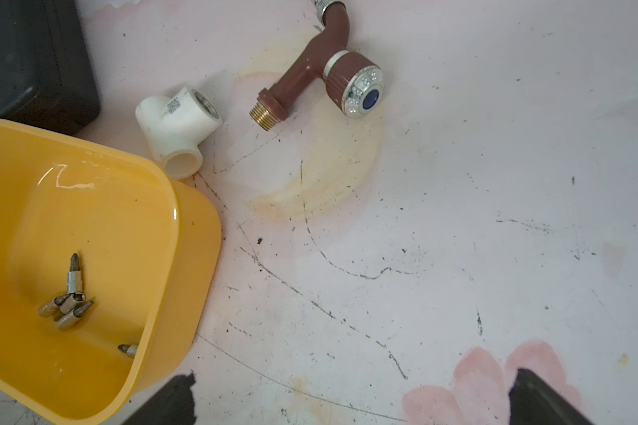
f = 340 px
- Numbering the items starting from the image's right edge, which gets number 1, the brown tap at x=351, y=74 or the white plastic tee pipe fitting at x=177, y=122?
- The brown tap
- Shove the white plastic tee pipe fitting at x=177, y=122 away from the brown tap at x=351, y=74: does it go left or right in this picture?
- Left
